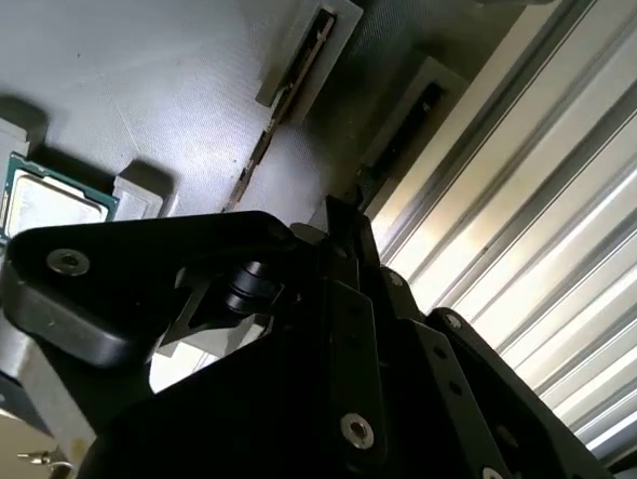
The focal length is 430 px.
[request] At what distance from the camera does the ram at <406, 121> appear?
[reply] It's 12.8 cm away.
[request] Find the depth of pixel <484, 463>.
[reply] Close to 6.5 cm.
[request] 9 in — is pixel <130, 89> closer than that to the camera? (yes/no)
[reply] yes
